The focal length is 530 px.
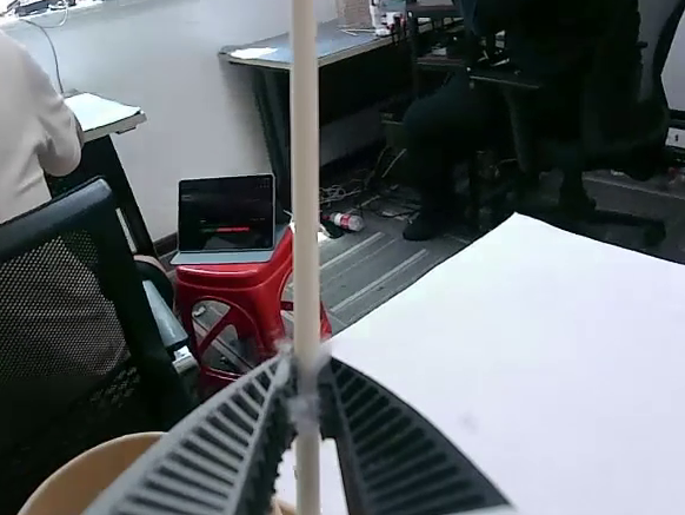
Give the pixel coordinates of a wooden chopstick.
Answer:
[303, 157]

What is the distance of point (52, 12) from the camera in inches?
60.12

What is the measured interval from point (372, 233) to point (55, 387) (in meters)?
1.494

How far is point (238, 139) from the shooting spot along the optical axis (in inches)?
83.17

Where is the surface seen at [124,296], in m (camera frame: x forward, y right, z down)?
(0.541, -0.224, 0.040)

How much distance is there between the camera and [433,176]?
5.959 feet

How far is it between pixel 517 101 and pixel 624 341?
3.680 feet

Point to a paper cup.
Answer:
(68,492)

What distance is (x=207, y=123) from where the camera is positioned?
6.559ft

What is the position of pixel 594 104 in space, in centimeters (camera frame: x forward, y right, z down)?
(133.4, 61.4, -37.3)

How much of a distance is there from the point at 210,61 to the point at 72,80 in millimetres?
483

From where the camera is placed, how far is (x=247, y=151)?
85.03 inches

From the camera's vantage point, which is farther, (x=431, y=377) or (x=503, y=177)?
(x=503, y=177)

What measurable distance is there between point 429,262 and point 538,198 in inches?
16.64

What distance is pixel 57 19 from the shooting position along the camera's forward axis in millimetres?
1544

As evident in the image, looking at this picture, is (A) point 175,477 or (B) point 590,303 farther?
(B) point 590,303

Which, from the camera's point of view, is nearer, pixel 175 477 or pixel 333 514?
pixel 175 477

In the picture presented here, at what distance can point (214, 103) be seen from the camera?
1988 millimetres

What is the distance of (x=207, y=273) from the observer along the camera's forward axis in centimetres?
112.5
